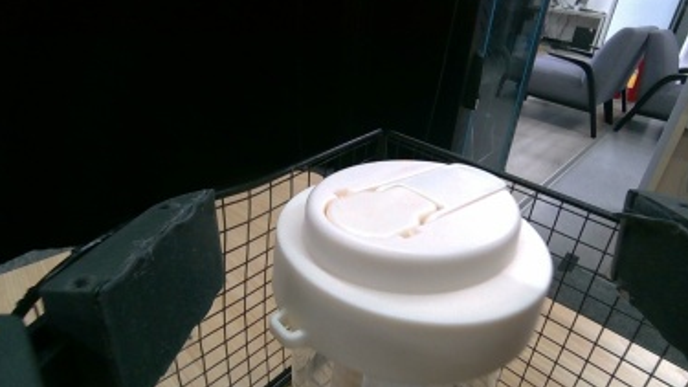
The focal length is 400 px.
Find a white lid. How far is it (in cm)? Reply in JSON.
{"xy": [411, 277], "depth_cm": 9.7}
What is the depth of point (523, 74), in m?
1.782
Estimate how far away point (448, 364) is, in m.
0.093
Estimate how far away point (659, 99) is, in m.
2.951
